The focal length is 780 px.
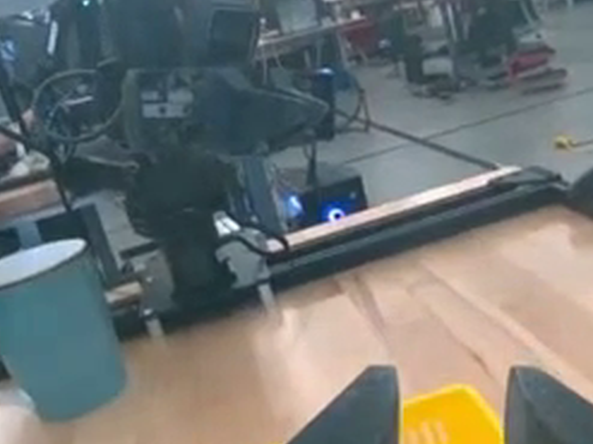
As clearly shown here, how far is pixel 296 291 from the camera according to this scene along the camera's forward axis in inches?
29.54

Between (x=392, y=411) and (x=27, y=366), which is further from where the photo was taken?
(x=27, y=366)

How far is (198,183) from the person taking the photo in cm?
71.3

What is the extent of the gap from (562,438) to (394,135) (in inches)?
181.05

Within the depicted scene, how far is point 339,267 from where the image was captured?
0.773 m

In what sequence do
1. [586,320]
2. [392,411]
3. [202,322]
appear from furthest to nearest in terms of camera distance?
[202,322], [586,320], [392,411]

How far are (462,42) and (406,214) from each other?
4.439 metres

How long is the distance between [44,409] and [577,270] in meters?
0.435

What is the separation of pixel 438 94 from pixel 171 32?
15.511ft

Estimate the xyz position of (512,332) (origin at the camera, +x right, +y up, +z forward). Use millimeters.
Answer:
(155, -79, 538)

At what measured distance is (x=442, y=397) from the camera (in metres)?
0.367

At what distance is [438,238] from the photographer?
78.2 cm

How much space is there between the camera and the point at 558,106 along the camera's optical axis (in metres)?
4.519

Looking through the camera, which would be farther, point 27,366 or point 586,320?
point 27,366

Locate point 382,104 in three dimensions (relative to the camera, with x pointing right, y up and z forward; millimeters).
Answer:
(580, 762, 5107)

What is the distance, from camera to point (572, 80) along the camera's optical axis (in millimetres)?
4833

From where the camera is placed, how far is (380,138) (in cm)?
459.9

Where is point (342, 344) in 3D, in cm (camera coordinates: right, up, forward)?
(3.7, -9.6, 60.0)

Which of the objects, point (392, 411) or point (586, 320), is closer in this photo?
point (392, 411)

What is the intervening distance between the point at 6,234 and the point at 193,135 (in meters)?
1.558

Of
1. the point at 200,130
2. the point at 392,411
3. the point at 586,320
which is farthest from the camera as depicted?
the point at 200,130

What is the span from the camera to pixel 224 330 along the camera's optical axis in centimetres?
71.1

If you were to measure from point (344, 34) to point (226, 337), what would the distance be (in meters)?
4.475
